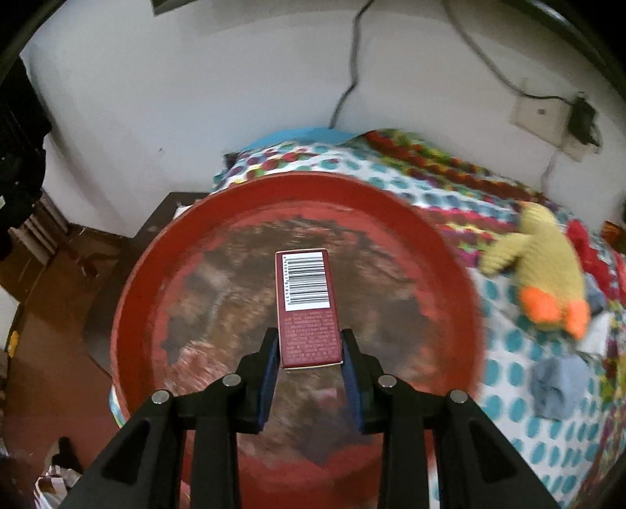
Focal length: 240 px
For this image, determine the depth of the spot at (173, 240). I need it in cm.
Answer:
approximately 24 cm
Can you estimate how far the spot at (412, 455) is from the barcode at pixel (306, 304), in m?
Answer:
approximately 0.08 m
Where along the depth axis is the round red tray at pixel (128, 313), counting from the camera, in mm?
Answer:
approximately 185 mm
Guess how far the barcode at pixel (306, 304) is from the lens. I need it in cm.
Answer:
approximately 11 cm
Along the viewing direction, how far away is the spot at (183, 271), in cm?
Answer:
approximately 24 cm
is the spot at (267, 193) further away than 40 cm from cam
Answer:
no
